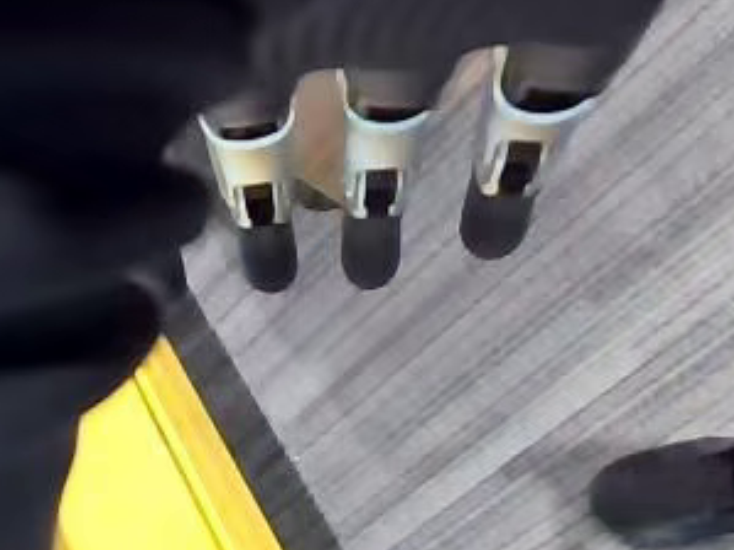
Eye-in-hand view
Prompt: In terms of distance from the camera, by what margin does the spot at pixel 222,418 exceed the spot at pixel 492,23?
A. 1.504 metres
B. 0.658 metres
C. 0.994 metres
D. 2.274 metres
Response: B

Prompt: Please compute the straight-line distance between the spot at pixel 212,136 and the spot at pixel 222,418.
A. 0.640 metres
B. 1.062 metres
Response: A

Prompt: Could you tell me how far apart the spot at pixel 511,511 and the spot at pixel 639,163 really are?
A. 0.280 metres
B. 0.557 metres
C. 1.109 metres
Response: A

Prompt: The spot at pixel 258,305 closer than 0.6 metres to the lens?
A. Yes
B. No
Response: B

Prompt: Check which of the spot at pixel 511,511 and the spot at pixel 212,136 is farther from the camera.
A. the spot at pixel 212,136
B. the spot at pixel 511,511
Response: B

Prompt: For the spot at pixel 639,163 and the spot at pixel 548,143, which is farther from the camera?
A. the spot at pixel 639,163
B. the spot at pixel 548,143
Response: A

